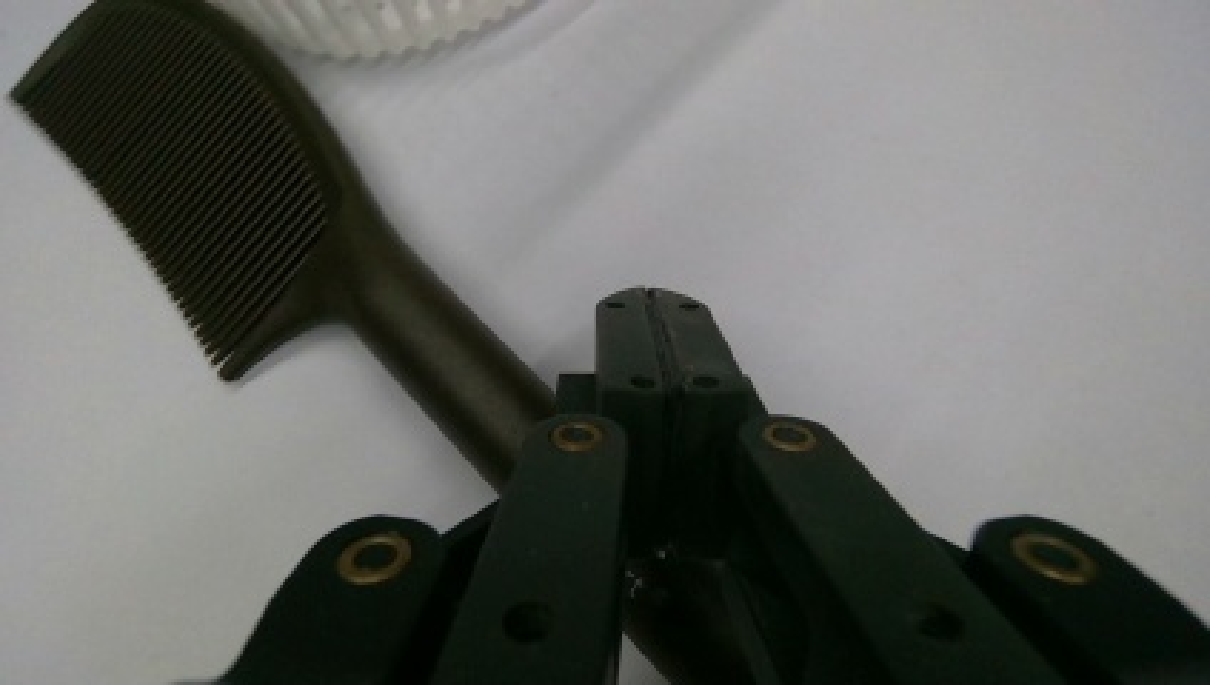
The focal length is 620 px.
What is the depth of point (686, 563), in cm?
8.3
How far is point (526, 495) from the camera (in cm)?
6.2
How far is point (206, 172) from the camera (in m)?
0.136
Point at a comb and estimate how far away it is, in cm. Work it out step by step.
Location: (184, 121)
Opposite edges: (196, 326), (364, 189)
Size in pixels = √((364 - 196)² + (326 - 189)²) = 217 px
Real size ≈ 4.5 cm
Depth = focal length × real size / size in pixels = 620 × 4.5 / 217 = 12.9 cm
